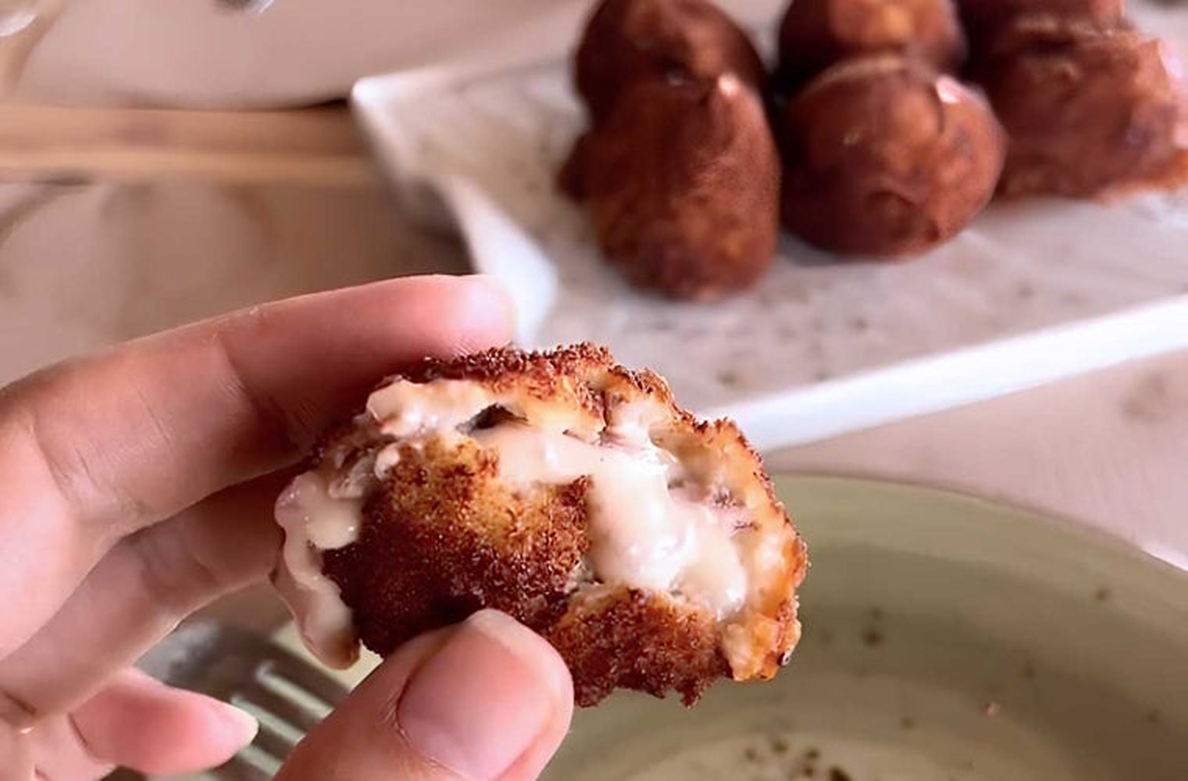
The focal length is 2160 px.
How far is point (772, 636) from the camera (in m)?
0.227
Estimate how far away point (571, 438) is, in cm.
22.3
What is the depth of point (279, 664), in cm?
29.2
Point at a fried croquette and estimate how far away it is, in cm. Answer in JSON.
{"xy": [546, 522], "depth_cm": 22.1}
